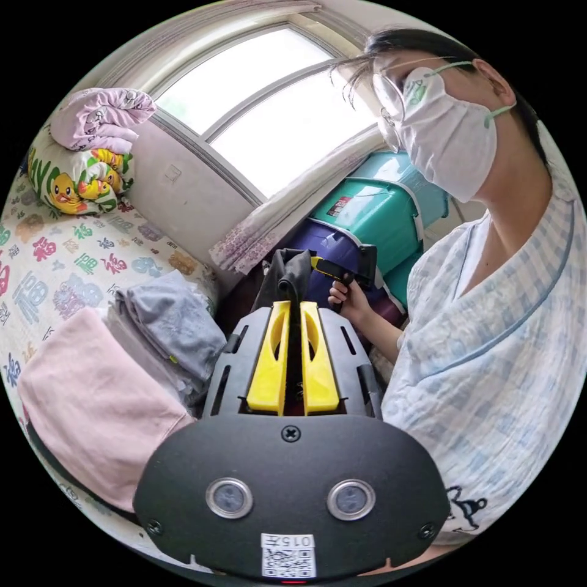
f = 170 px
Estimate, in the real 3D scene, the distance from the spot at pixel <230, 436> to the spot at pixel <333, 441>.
1.3 in or so.
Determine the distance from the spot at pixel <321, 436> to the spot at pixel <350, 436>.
I'd say 0.4 in.
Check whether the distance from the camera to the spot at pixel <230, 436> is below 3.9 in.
yes
